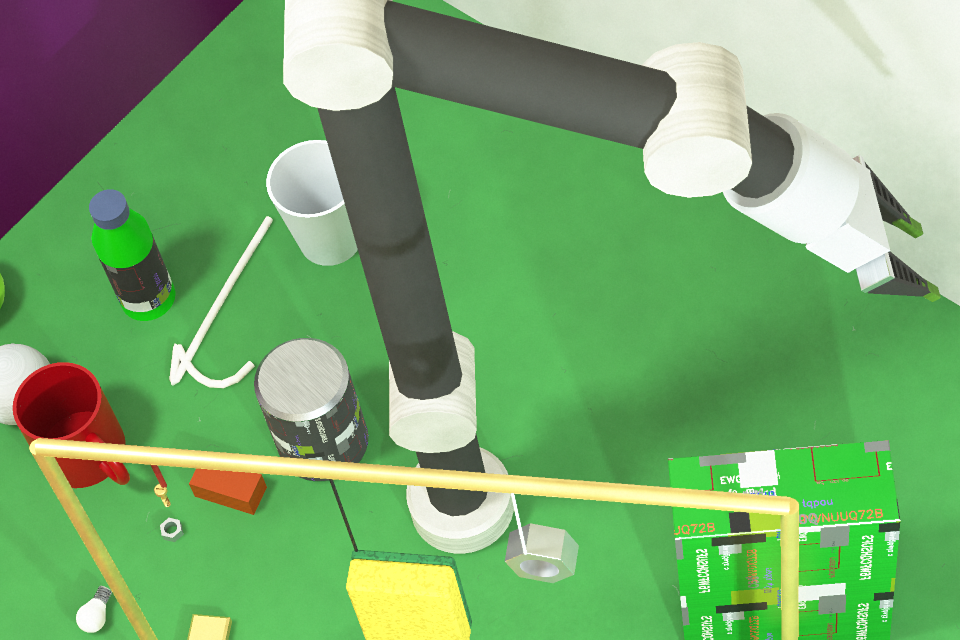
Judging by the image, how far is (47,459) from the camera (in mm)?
1464

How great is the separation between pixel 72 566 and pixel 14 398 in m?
0.141

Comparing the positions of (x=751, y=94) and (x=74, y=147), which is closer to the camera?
(x=751, y=94)

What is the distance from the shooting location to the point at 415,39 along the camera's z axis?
1.362 m

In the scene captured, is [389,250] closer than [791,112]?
Yes

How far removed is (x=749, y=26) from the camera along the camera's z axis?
72.62 inches

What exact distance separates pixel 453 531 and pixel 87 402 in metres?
0.335

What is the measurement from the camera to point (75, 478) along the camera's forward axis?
1.936 m

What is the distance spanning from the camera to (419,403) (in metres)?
1.701

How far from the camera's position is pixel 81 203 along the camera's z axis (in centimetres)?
209.5

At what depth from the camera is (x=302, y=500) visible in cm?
192.3

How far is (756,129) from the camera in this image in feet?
4.688

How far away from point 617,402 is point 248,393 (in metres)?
0.304

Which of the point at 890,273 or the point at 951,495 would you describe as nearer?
the point at 890,273

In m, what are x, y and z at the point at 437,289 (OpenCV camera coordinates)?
(-0.028, -0.020, 1.605)

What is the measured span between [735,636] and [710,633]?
0.021 metres

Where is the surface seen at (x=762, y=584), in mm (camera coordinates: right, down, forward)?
(201, 188, 1712)
